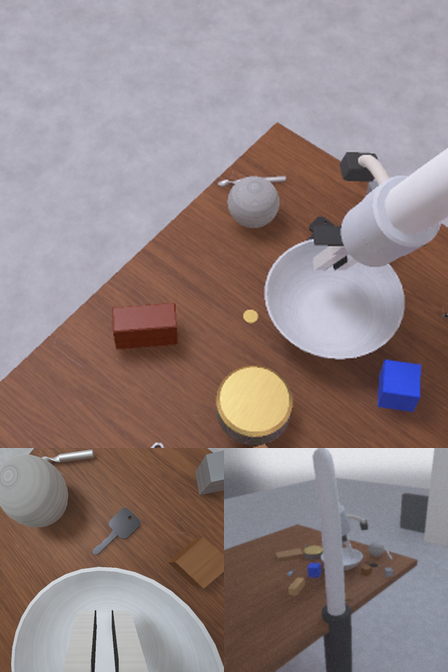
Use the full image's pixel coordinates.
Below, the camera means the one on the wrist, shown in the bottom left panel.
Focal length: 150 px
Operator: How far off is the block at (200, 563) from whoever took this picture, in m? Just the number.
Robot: 0.129
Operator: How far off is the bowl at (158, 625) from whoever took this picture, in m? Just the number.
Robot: 0.150
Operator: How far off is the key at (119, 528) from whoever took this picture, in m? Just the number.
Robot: 0.165
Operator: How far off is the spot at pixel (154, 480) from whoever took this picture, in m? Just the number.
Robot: 0.165
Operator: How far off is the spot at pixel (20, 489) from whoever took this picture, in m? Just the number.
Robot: 0.117
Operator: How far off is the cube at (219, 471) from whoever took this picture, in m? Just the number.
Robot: 0.133
